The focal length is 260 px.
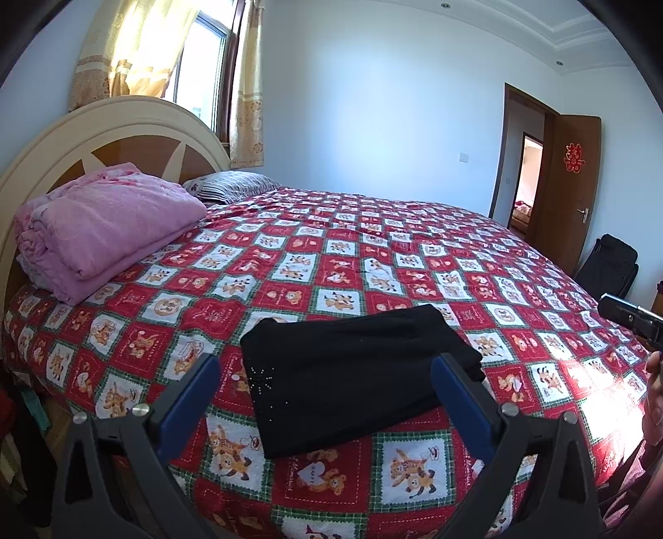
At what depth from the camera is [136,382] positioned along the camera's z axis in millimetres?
249

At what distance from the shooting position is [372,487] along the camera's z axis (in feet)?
0.617

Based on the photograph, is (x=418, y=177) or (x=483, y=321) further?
(x=418, y=177)

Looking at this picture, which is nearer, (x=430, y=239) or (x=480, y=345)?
(x=480, y=345)

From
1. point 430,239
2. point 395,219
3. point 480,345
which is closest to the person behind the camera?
point 480,345

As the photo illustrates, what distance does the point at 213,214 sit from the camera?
0.864 metres

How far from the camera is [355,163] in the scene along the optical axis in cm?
224.0

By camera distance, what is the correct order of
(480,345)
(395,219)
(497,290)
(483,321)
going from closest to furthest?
1. (480,345)
2. (483,321)
3. (497,290)
4. (395,219)

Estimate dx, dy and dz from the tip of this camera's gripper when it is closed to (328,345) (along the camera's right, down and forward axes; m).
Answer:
(0.007, 0.040, 0.166)

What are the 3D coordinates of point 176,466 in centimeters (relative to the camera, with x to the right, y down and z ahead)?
(-15.7, 19.6, 18.2)

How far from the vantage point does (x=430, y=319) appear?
0.351m

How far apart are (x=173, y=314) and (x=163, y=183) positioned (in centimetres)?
54.3

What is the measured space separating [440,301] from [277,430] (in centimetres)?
41.0

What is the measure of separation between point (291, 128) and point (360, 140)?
0.673 metres

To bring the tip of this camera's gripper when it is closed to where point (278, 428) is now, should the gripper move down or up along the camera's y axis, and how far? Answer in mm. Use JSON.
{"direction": "down", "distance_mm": 107}

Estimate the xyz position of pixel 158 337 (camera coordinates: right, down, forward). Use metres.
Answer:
(-0.245, 0.082, 0.312)

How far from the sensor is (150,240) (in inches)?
20.66

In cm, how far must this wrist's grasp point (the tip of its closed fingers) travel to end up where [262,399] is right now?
15.0

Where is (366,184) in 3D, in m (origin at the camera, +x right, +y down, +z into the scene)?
(0.417, -0.961, 2.328)

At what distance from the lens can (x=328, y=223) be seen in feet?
2.742

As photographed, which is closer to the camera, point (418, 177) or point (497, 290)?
point (497, 290)

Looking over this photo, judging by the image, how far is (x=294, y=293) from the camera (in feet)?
1.477

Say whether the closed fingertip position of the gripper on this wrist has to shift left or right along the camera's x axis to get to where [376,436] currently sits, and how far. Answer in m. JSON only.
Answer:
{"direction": "right", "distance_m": 0.057}

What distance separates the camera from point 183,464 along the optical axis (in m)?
0.184

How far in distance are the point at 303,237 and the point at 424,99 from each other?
2234 millimetres

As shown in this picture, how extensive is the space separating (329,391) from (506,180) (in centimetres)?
480.2

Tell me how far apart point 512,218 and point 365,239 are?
484.6cm
